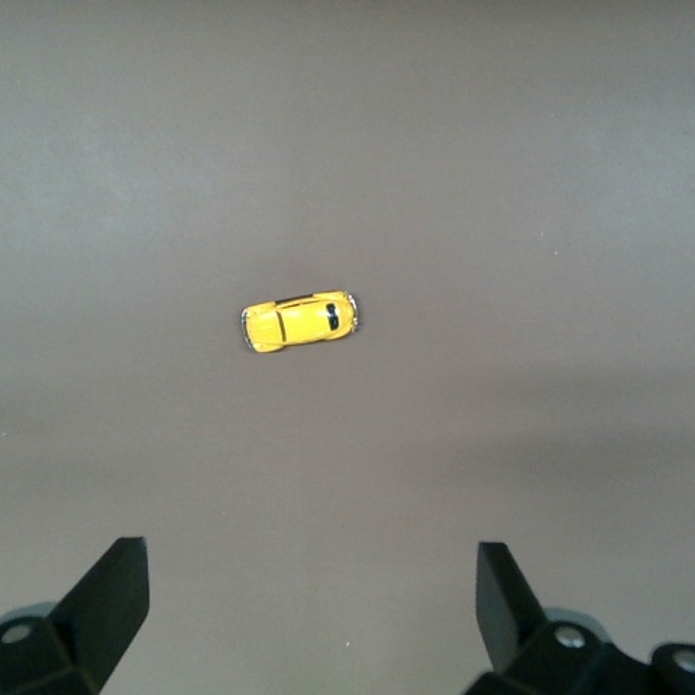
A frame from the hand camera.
**How long would the yellow beetle car located at x=281, y=325 be if I held it up to a ruler? Use cm. Just the number.**
11

**Measure the width of the yellow beetle car located at x=281, y=325 from the image. Use cm. Just the number.**
5

